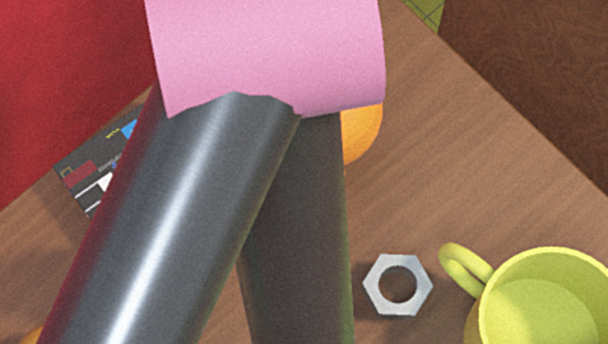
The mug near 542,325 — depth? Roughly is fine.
30 in
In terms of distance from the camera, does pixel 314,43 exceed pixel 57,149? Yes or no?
no
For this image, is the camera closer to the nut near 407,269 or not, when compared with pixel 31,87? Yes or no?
yes
